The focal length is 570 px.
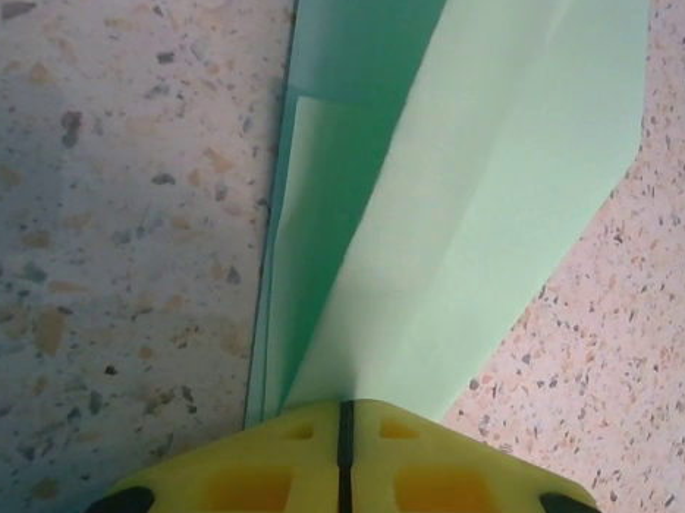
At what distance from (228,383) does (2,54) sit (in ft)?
0.170

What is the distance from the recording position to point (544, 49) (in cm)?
11.1

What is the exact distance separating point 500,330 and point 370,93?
0.190 ft

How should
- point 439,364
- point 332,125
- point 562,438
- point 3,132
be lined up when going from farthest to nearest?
point 562,438
point 439,364
point 332,125
point 3,132

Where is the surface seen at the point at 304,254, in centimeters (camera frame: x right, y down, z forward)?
(-0.6, 0.0, 8.7)

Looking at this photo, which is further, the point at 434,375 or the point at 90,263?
the point at 434,375

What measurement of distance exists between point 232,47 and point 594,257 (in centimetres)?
10.0

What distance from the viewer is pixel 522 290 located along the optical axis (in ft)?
0.390

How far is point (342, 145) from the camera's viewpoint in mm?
85

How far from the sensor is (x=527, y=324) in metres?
0.125

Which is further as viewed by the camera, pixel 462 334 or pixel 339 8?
pixel 462 334

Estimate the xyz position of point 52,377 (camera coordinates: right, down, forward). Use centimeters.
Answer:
(-3.6, 1.5, 7.1)

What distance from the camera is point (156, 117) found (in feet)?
0.241

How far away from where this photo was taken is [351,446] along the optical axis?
7.4cm

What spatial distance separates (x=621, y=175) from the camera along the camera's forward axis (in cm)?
13.7

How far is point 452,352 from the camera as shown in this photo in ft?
0.354

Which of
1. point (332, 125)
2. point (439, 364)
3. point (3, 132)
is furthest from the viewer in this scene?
point (439, 364)

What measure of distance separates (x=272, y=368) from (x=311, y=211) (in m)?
0.025

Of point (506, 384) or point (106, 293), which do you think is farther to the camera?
point (506, 384)

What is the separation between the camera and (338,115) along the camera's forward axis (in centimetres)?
8.5

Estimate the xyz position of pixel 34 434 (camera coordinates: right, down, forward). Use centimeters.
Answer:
(-3.8, 2.2, 7.1)

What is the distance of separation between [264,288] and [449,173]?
37 mm
